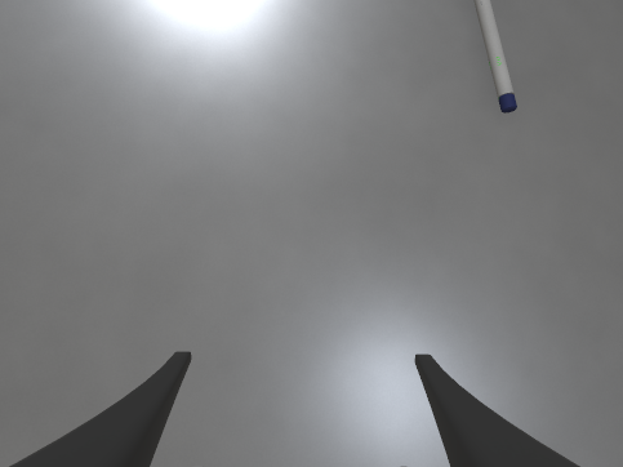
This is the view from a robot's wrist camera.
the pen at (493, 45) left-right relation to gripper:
right
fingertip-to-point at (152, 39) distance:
167 millimetres
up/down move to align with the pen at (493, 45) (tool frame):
up 110 millimetres
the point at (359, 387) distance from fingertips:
66 millimetres
